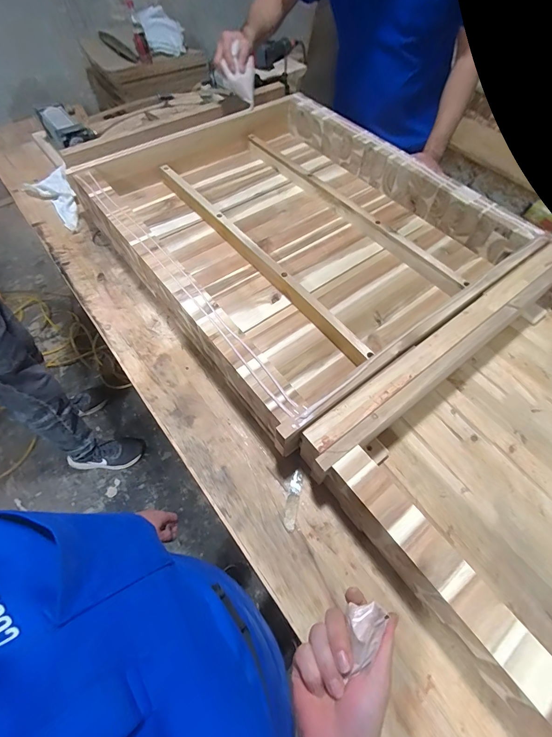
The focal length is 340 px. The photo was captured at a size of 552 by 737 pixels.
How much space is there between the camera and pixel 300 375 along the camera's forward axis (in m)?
0.622

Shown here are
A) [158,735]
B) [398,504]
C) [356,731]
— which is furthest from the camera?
[398,504]

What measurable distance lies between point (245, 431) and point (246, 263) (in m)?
0.390

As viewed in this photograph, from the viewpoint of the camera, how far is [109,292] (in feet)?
2.442

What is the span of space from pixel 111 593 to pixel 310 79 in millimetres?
2618

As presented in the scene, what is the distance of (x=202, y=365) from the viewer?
2.160ft

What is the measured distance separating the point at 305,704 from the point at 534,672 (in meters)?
0.252

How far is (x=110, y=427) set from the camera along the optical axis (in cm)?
145.3

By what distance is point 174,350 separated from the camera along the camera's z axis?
0.676 metres

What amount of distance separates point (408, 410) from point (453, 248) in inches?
17.20

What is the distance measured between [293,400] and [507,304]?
44.1cm

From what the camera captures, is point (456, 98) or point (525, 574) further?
point (456, 98)

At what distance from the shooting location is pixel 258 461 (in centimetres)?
56.3

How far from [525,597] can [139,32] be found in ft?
7.916

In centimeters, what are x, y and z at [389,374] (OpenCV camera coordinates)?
(18.0, 1.0, 53.4)

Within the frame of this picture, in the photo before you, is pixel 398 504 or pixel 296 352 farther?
pixel 296 352

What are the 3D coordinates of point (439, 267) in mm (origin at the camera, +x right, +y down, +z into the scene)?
(351, -215, 722)

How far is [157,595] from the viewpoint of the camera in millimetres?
226

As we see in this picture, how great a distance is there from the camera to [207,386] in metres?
0.635

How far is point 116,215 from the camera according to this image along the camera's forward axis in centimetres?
70.9

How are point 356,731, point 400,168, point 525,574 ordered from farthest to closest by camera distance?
point 400,168 → point 525,574 → point 356,731

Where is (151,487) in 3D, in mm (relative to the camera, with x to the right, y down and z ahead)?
(-488, 465, 1320)

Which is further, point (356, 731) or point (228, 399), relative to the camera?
point (228, 399)
